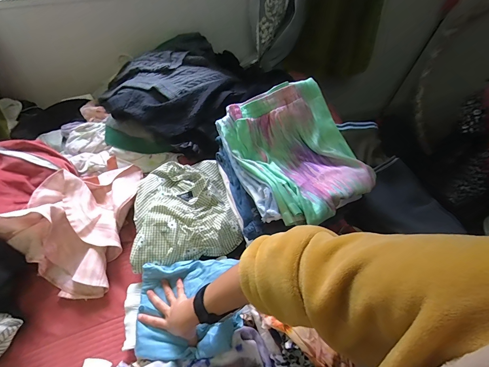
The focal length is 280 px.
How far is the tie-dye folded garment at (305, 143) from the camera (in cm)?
62.8
